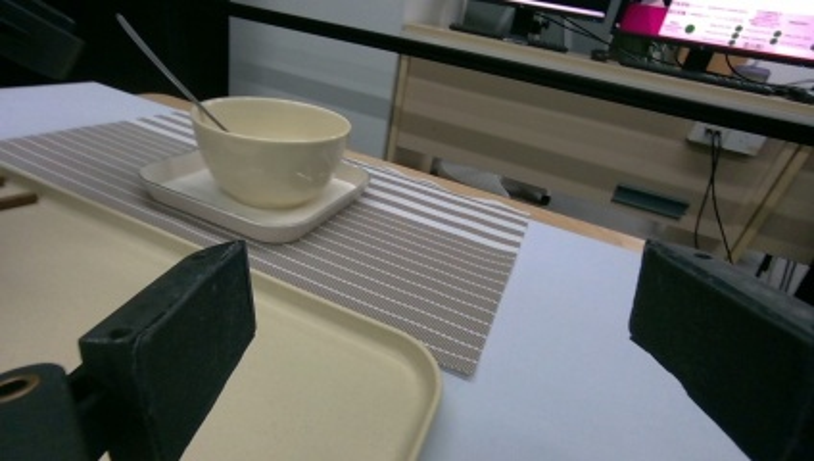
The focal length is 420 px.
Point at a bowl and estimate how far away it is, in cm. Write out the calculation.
Pixel: (273, 160)
Edges: (200, 149), (340, 156)
Apparent span = √((340 - 200)² + (156 - 149)²) = 140 px
Actual span ≈ 10.0 cm
Distance from the camera = focal length · actual span / apparent span = 420 · 10.0 / 140 = 30.0 cm
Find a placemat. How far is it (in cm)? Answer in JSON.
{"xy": [407, 258], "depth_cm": 30.8}
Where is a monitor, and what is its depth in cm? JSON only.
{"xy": [761, 29], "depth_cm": 125.4}
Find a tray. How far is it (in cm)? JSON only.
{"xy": [177, 177], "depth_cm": 35.2}
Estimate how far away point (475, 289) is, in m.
0.289
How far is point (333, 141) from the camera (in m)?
0.305
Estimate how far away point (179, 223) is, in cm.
29.6
